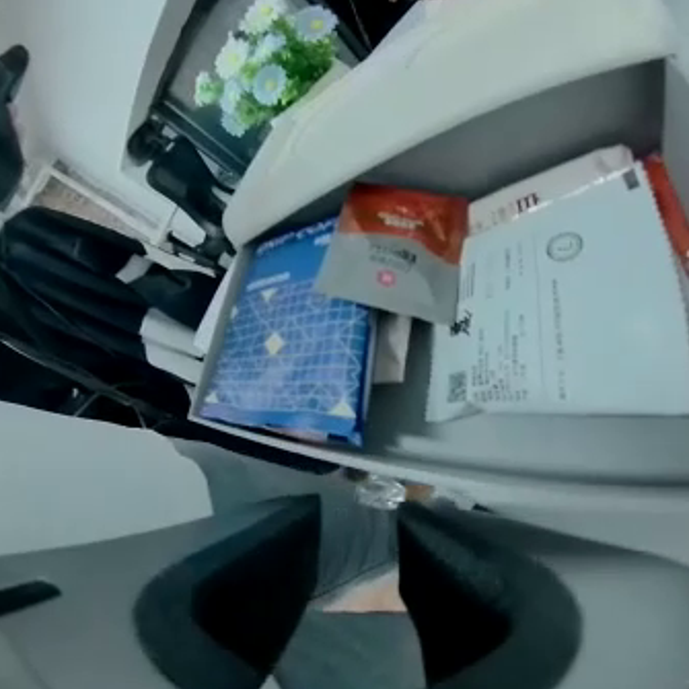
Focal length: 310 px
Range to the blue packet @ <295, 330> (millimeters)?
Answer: Around 146 mm.
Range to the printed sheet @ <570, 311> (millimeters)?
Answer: Around 86 mm.
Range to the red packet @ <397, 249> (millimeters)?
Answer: Around 128 mm.
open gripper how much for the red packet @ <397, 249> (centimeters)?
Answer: 5.6 cm
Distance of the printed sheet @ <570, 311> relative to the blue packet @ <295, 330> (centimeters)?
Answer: I'd say 11.4 cm.
